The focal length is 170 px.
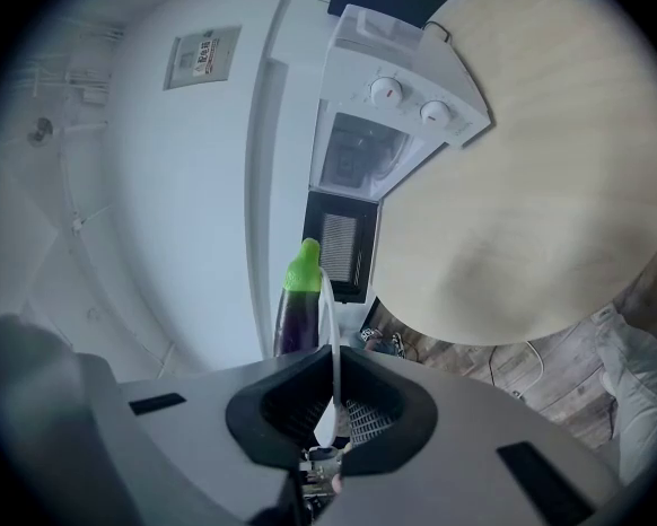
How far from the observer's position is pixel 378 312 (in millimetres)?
2039

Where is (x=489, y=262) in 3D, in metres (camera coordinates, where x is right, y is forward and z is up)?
(0.221, 0.180, 0.001)

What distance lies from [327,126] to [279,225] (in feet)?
4.046

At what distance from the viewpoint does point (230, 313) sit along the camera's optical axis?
6.029ft

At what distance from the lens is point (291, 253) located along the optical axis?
5.189 ft

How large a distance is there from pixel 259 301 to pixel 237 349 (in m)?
1.133

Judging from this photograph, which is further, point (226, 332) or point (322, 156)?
point (226, 332)

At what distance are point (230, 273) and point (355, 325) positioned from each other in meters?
1.720

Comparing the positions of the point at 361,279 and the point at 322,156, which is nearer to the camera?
the point at 322,156

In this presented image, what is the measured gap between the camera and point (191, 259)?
4.578 ft

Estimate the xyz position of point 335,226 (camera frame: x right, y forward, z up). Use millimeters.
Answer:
(24, 552, 121)

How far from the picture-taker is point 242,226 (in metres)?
1.267

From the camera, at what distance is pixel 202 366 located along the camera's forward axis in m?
2.693

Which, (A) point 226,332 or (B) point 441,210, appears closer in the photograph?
(B) point 441,210

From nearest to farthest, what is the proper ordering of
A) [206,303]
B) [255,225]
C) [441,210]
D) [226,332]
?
[441,210], [255,225], [206,303], [226,332]

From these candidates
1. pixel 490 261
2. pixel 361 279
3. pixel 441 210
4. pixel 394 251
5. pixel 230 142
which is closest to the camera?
pixel 490 261

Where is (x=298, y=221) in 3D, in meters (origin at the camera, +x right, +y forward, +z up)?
(-0.256, 1.418, 0.351)

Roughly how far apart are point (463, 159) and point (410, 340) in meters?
1.514

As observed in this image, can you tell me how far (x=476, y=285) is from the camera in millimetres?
196

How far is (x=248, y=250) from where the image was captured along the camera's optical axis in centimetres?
145.5

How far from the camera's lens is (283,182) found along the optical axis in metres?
1.228

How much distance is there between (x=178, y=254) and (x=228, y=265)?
1.774 feet

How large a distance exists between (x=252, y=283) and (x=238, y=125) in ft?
4.525
